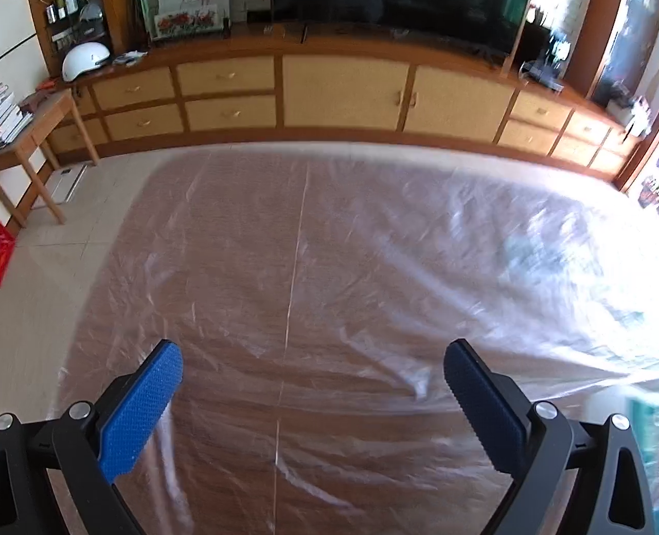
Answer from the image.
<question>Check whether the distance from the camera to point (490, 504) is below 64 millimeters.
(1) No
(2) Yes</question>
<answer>1</answer>
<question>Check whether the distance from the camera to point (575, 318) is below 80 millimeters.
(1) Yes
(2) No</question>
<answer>2</answer>
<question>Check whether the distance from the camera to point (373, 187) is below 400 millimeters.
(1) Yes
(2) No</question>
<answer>1</answer>
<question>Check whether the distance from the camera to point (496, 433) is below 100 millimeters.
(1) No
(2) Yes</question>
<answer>2</answer>
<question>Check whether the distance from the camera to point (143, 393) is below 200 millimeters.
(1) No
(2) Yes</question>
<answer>2</answer>
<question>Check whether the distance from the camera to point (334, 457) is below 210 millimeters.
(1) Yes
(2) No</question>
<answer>1</answer>
